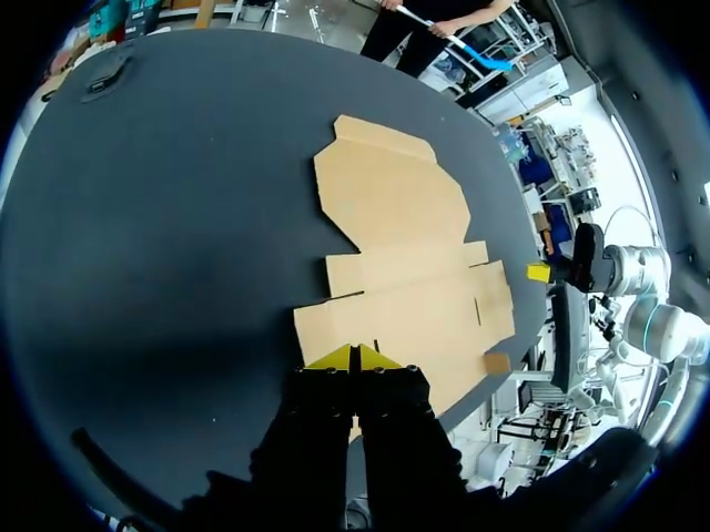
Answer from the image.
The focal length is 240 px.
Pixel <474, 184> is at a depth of 41 cm.
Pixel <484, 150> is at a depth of 51 cm.
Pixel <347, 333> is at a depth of 20 cm.
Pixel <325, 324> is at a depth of 19 cm.
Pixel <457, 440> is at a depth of 126 cm.
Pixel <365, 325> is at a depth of 21 cm.
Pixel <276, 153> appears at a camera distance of 21 cm.
